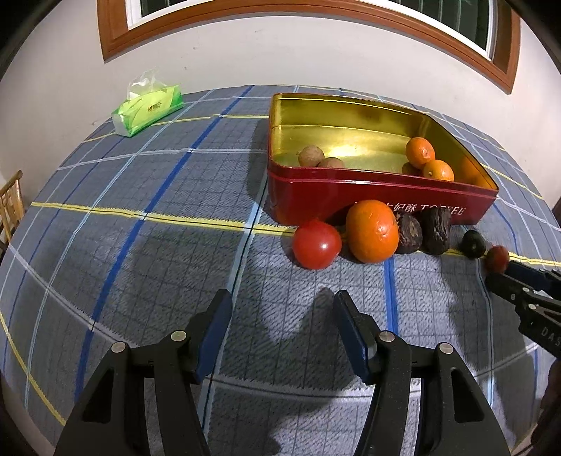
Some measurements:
Suppose the lens is sharp at the distance of the green tissue pack located at <150, 100>. Is the orange fruit located at <372, 232> blurry from being in front of the focus or behind the focus? Return JSON.
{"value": "in front of the focus"}

If you cut the photo vertically between the orange fruit located at <372, 232> and the green tissue pack located at <150, 100>, would the green tissue pack located at <150, 100> be on the right-hand piece? Return JSON.
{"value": "no"}

Which side of the red fruit located at <316, 242>, right or left in the camera view, faces away from the green tissue pack located at <150, 100>? Return JSON.
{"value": "right"}

